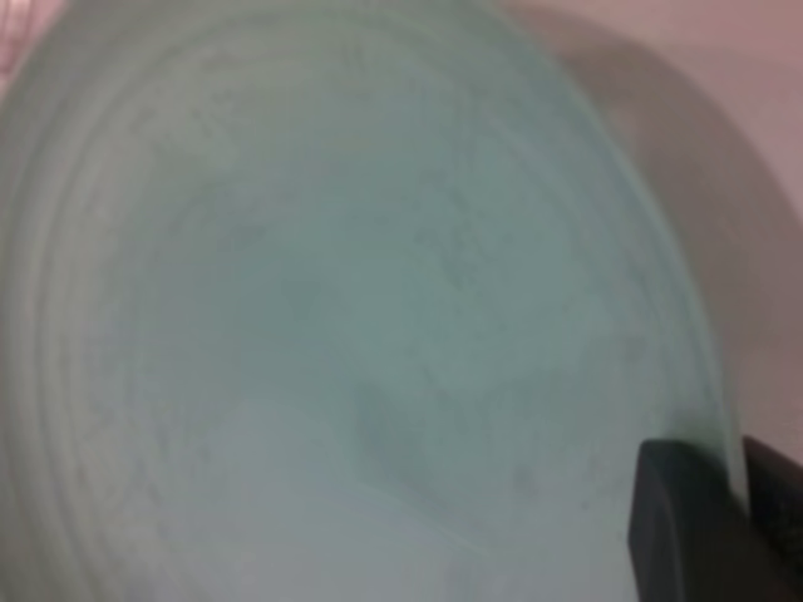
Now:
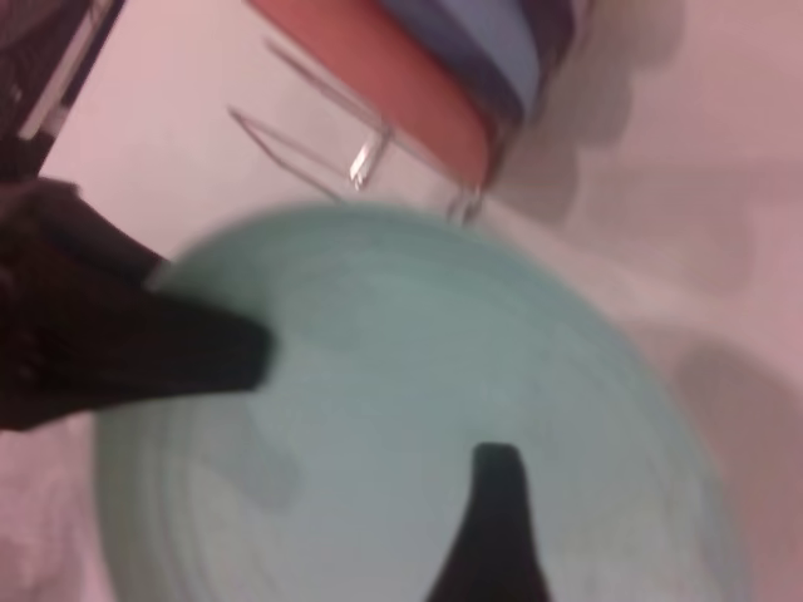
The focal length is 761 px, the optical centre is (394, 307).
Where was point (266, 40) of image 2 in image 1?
out of view
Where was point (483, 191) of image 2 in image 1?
out of view
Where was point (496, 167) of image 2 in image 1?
out of view
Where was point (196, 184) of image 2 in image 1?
out of view
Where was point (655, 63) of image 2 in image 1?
out of view
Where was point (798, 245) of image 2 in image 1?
out of view
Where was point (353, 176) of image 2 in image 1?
out of view
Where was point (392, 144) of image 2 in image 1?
out of view
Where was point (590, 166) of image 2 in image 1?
out of view
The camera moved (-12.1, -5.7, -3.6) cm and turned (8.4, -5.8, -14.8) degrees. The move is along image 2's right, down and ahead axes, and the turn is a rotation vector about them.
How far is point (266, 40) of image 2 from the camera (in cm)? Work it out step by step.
Same point in image 1: out of view, so can't triangulate
Estimated depth ≈ 55.2 cm
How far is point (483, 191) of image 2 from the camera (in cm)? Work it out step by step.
Same point in image 1: out of view, so can't triangulate
Estimated depth ≈ 39.0 cm
